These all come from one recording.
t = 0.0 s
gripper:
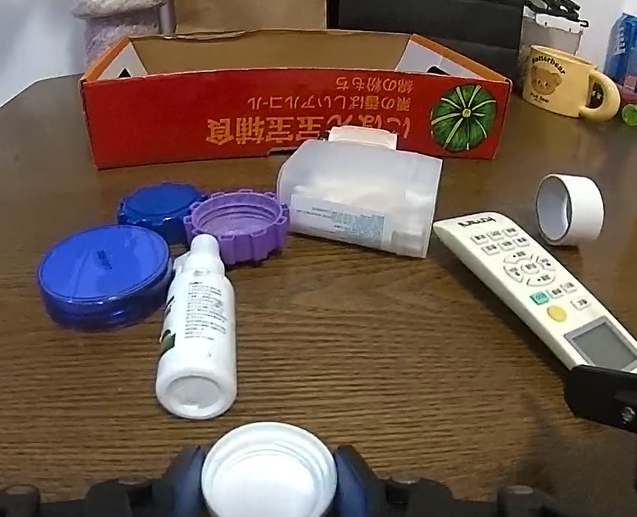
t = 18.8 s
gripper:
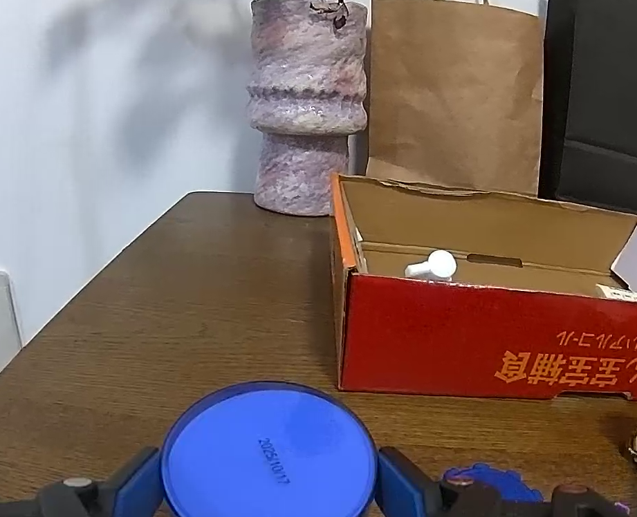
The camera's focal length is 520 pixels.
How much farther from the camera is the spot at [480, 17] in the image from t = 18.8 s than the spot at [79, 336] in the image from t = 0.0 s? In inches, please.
12.4 in
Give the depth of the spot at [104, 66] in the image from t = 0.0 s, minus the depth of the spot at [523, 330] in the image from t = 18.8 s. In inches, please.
4.9 in
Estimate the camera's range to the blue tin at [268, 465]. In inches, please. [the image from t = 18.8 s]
around 5.2 in
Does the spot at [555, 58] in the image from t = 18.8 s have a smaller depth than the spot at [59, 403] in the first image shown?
no
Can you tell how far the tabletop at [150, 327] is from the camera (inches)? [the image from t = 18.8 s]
around 12.8 in
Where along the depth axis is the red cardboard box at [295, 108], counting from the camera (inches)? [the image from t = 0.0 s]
around 14.3 in
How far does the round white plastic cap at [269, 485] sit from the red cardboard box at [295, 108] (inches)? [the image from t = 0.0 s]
around 11.4 in
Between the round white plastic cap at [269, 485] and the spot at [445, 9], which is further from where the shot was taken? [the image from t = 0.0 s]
the spot at [445, 9]
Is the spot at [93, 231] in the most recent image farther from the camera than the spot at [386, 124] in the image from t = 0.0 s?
yes
